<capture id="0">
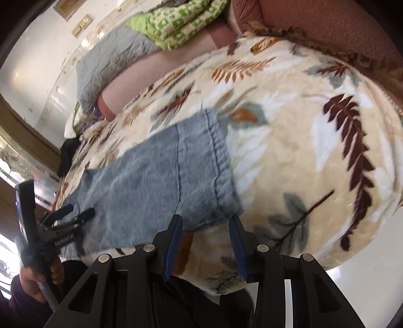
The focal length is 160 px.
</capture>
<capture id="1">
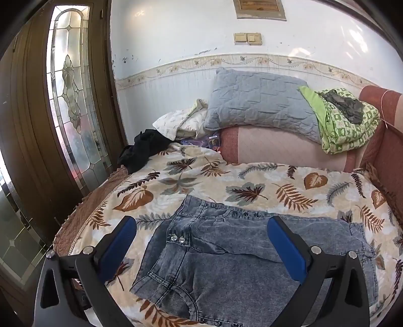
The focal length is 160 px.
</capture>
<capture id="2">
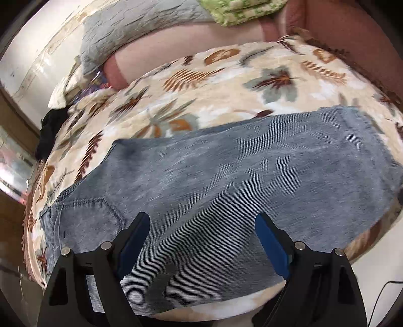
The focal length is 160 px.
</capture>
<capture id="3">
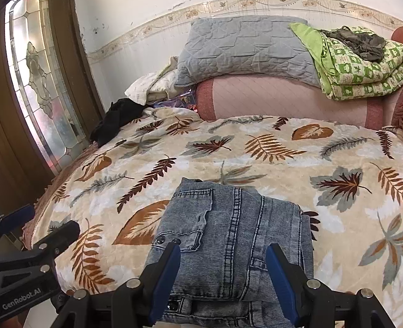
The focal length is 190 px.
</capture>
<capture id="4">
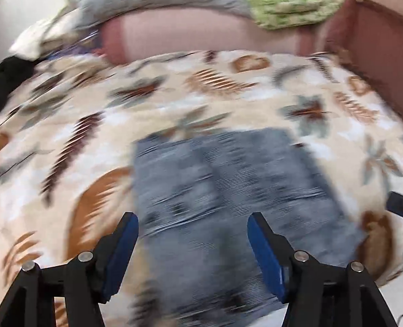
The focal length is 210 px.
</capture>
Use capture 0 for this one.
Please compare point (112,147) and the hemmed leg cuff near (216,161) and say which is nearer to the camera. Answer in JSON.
{"answer": "hemmed leg cuff near (216,161)"}
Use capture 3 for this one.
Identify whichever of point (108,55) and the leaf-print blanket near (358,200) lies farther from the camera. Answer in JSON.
{"answer": "point (108,55)"}
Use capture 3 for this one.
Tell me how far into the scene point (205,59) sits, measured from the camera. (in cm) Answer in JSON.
{"answer_cm": 68.9}
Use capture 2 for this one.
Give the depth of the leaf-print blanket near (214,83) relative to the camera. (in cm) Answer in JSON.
{"answer_cm": 29.8}
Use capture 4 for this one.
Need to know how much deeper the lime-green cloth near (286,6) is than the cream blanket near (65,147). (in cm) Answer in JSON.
{"answer_cm": 13.8}
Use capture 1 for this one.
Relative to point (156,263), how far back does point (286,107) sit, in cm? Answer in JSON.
{"answer_cm": 28.9}
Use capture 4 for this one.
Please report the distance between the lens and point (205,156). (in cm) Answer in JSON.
{"answer_cm": 23.3}
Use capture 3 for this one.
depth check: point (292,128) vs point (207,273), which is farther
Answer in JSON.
{"answer": "point (292,128)"}
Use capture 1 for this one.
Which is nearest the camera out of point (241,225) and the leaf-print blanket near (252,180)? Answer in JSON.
{"answer": "point (241,225)"}
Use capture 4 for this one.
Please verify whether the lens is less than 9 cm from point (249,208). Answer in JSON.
{"answer": false}
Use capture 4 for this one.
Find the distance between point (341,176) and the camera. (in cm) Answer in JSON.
{"answer_cm": 27.6}
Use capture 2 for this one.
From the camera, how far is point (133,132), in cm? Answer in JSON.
{"answer_cm": 28.7}
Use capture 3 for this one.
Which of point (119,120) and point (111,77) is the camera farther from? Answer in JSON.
{"answer": "point (111,77)"}
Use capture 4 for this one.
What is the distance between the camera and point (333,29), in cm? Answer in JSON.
{"answer_cm": 57.3}
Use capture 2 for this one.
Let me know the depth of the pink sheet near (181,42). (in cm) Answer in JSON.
{"answer_cm": 43.5}
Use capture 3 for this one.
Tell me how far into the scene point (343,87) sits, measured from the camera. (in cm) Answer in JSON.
{"answer_cm": 46.7}
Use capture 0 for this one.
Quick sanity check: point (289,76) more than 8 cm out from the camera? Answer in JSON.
{"answer": true}
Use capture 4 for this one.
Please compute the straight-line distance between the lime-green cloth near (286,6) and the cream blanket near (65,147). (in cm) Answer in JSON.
{"answer_cm": 69.3}
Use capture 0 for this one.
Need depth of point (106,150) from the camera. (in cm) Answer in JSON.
{"answer_cm": 43.4}
